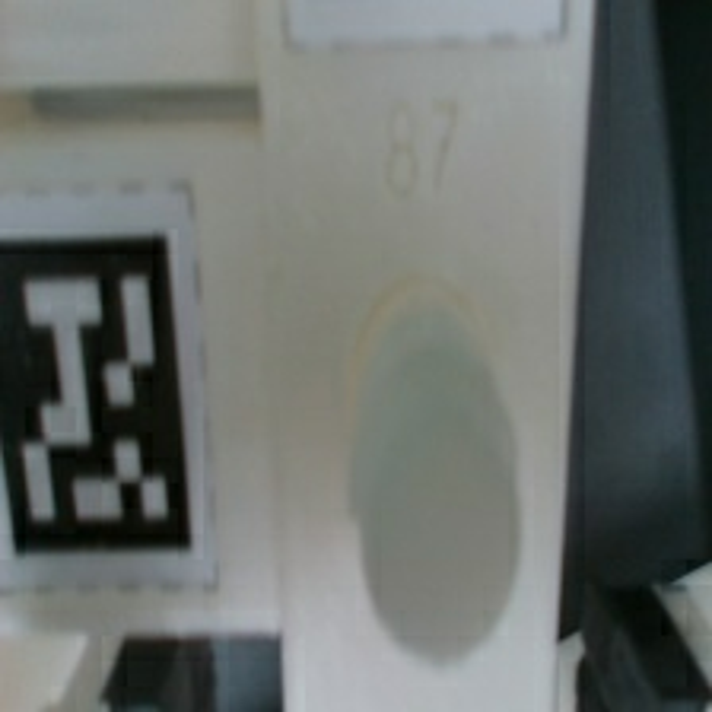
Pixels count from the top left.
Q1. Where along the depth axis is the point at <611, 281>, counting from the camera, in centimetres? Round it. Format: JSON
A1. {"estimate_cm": 15}

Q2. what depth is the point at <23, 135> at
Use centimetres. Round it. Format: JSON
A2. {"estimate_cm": 5}

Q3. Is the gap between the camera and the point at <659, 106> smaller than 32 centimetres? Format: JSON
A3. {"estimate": true}

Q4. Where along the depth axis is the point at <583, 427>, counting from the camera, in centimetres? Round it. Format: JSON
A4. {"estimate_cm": 16}

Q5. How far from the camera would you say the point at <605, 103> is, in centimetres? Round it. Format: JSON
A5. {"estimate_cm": 14}

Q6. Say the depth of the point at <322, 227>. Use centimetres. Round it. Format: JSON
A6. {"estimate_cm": 5}

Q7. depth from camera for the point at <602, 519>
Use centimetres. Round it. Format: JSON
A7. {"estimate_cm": 17}

